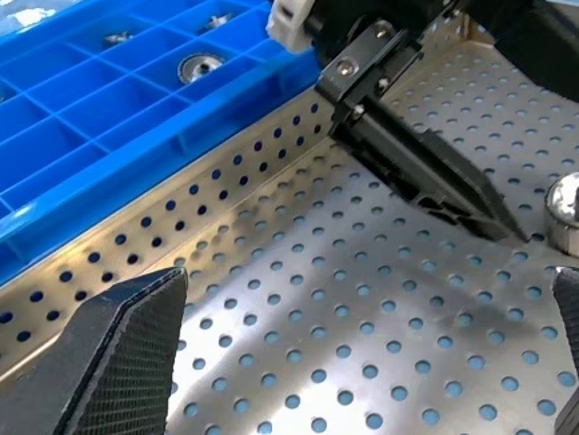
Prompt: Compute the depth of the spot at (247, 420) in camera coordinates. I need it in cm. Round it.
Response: 21 centimetres.

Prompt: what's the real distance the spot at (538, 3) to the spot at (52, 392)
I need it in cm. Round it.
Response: 21 centimetres.

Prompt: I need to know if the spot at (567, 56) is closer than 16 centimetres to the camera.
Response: No.

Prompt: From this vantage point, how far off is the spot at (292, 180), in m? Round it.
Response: 0.31 metres.

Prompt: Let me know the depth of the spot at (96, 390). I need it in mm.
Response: 62 millimetres.

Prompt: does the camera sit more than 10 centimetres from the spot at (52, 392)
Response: No.

